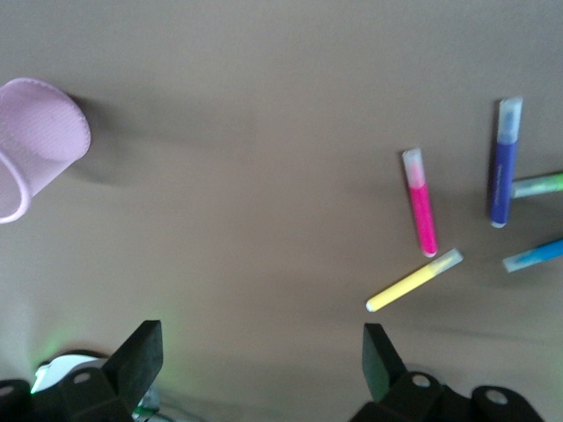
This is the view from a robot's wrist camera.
To measure how far the pink cup is from the gripper, holding the tape's zero end at the gripper, which way would the tape run as seen from the camera, left or right? Answer: left
When the pink cup is spotted before the blue marker @ (511,105) during a straight side-to-side glance across the photo, toward which side, left or right, is the glance moving? Answer: right
Suppose the blue marker @ (511,105) gets bumped leftward in the photo. Does that move it toward the centre? Answer: yes
